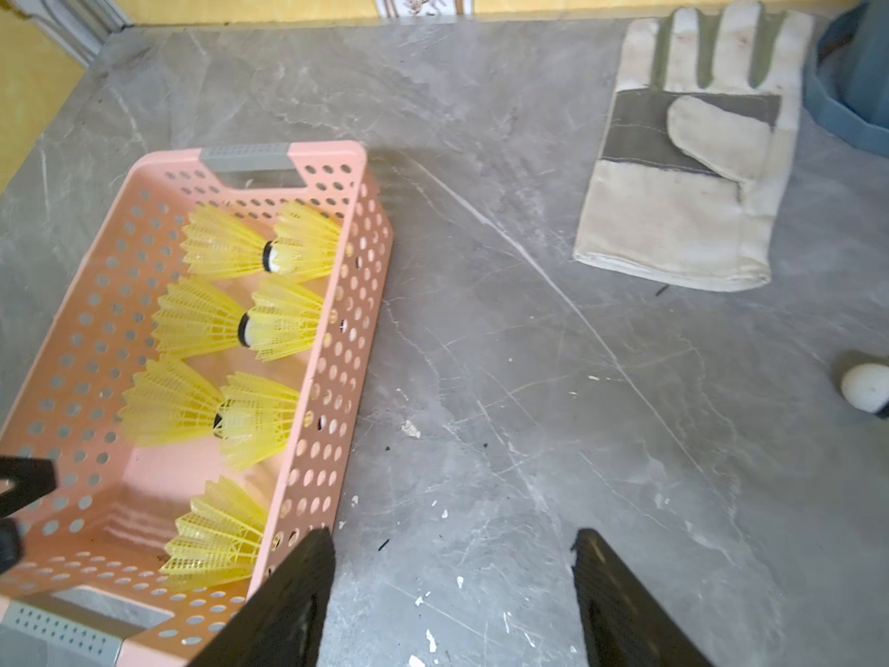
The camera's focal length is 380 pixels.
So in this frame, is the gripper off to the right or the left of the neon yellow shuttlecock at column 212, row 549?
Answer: right
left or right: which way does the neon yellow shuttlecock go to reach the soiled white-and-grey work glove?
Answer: right
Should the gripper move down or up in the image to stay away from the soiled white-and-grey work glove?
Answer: down
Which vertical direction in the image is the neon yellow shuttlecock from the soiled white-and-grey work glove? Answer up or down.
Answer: down
